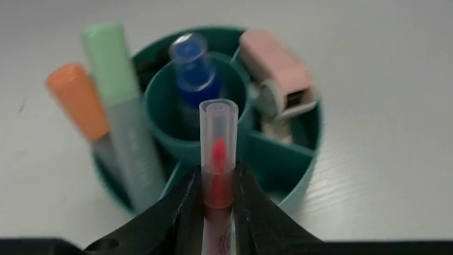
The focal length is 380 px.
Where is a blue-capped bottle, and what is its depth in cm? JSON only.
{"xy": [197, 78], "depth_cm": 19.3}
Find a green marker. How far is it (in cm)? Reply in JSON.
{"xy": [104, 45], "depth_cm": 20.7}
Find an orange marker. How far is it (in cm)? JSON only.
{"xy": [71, 85], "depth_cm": 21.2}
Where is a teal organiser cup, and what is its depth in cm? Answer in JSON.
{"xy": [281, 166], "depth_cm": 23.4}
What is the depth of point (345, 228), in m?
0.285
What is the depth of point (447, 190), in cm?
29.0
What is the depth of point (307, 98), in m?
0.223
